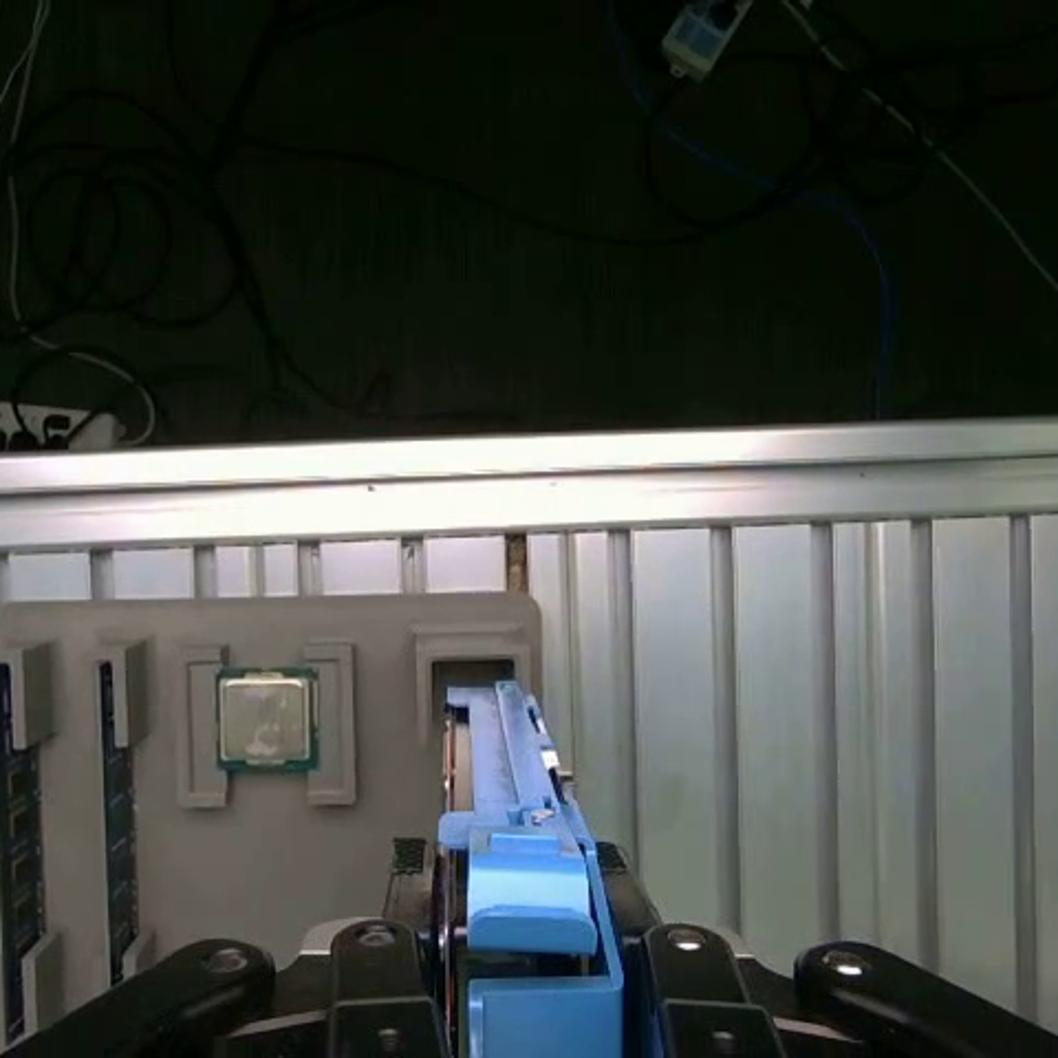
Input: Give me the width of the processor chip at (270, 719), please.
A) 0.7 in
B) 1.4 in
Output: B)
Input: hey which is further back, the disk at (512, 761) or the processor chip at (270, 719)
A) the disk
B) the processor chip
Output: B)
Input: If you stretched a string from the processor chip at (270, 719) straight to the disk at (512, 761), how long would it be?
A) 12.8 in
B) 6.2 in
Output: B)
